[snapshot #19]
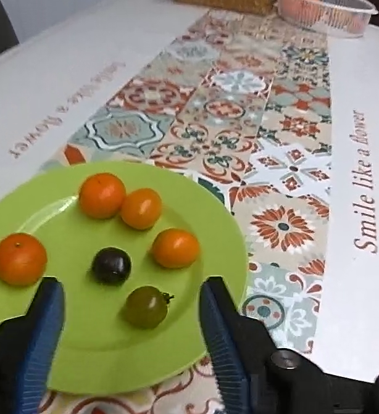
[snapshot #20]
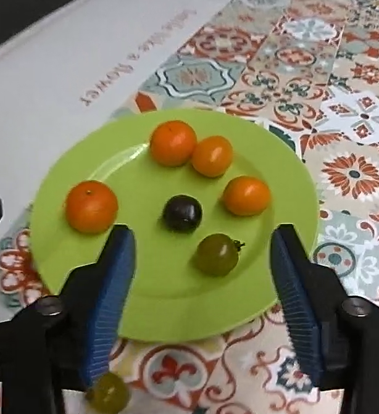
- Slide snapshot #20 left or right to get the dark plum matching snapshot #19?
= left
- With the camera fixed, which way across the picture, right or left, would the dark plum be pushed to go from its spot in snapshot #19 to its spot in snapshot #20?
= right
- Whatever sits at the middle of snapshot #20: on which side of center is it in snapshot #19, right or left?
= left
